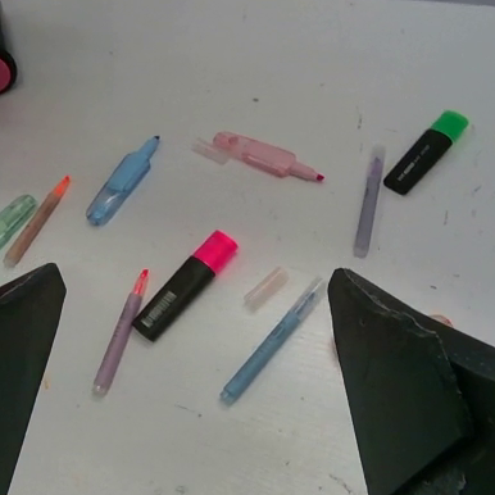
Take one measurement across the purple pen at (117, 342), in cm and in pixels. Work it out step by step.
Actual span ≈ 10.5 cm
Edges: (98, 393), (146, 269)
Span in the image = √((146 - 98)² + (393 - 269)²) = 133 px
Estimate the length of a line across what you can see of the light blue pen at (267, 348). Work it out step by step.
Actual span ≈ 12.1 cm
Edges: (223, 402), (323, 282)
Span in the image = √((323 - 223)² + (402 - 282)²) = 156 px
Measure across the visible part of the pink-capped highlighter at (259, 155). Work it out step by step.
Actual span ≈ 11.4 cm
Edges: (213, 140), (324, 177)
Span in the image = √((324 - 213)² + (177 - 140)²) = 117 px
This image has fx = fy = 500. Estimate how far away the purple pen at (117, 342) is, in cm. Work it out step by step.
Depth = focal length × actual span / span in the image = 500 × 10.5 / 133 = 39.5 cm
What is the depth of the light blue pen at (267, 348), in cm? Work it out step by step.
Depth = focal length × actual span / span in the image = 500 × 12.1 / 156 = 38.8 cm
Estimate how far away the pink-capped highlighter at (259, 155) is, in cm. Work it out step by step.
Depth = focal length × actual span / span in the image = 500 × 11.4 / 117 = 48.7 cm
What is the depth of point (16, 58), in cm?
63.9
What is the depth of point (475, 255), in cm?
39.8
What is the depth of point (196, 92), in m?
0.555
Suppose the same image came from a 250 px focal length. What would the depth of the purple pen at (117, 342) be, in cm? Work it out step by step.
Depth = focal length × actual span / span in the image = 250 × 10.5 / 133 = 19.7 cm
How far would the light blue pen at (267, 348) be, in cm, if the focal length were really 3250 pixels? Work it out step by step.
Depth = focal length × actual span / span in the image = 3250 × 12.1 / 156 = 252.1 cm
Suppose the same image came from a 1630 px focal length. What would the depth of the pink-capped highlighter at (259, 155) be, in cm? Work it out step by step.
Depth = focal length × actual span / span in the image = 1630 × 11.4 / 117 = 158.8 cm
